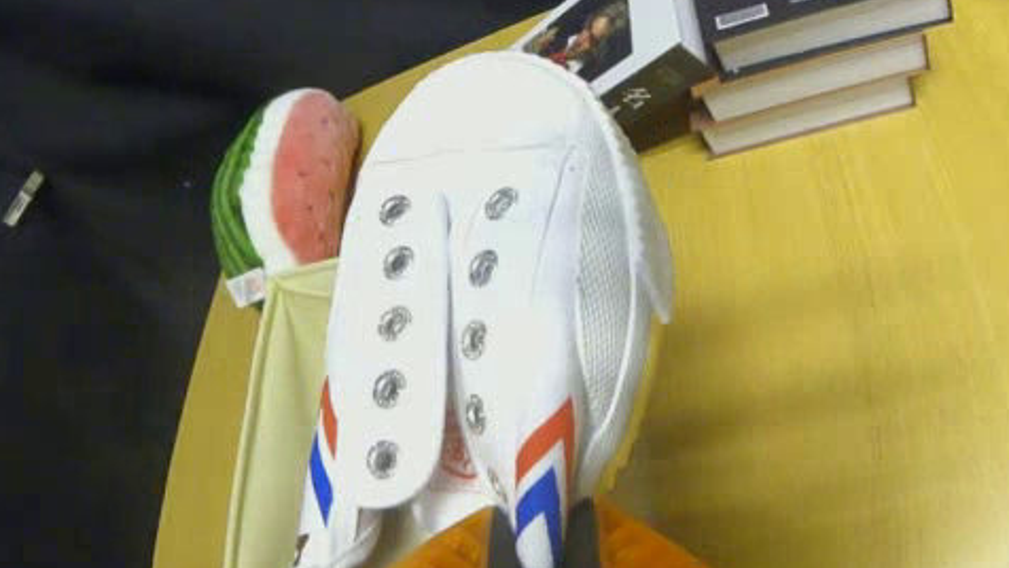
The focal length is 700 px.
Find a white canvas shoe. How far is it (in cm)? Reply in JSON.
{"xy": [507, 255], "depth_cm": 14.6}
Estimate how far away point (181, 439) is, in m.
0.728
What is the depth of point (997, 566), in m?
0.270
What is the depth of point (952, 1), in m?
0.501
